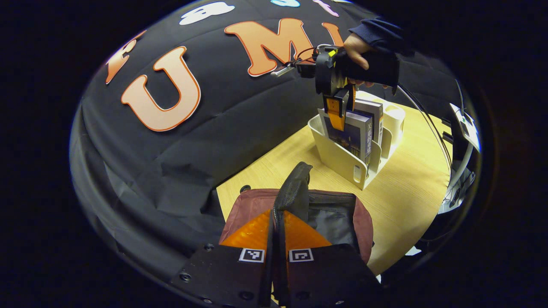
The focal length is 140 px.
Taking pixel (358,177) as the reference, pixel (236,92) is farther away by 88 mm.
In the real scene, pixel (385,171) and pixel (358,177) are separated by 128 mm, point to point.
Pixel (154,150) is more remote from the camera than pixel (385,171) by 53 mm.
